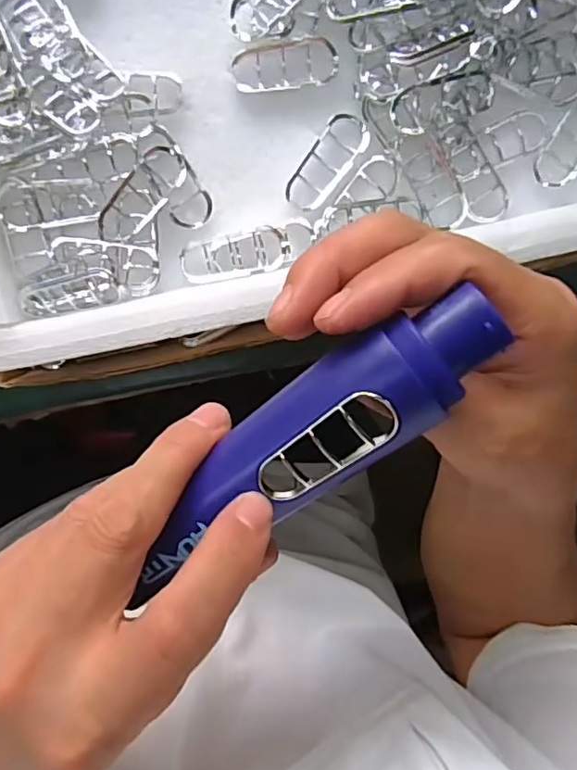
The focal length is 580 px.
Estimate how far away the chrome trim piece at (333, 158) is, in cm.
28.6
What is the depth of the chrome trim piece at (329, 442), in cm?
18.3
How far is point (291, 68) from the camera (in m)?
0.278
